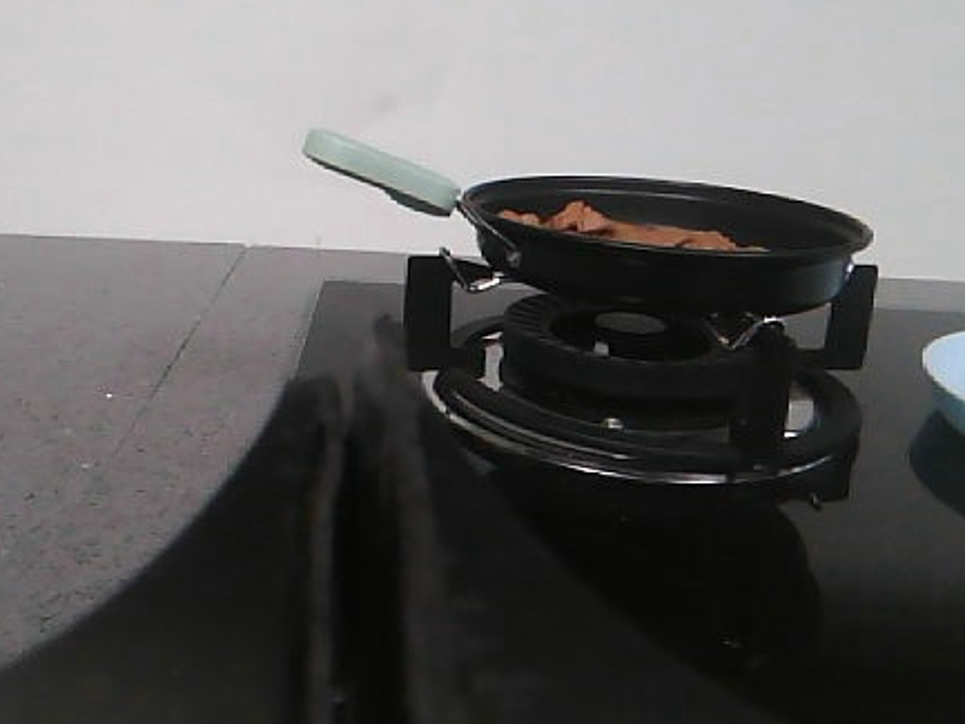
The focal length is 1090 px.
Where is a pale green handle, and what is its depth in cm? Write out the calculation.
Location: (382, 170)
Edge pixels: (304, 139), (455, 204)
Span in the image = sqrt((455 - 304)^2 + (204 - 139)^2) = 164 px
True span: about 6.3 cm
Depth = focal length * true span / span in the image = 1090 * 6.3 / 164 = 41.9 cm
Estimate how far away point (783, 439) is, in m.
0.386
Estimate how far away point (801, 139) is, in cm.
72.9
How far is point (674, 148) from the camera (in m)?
0.734
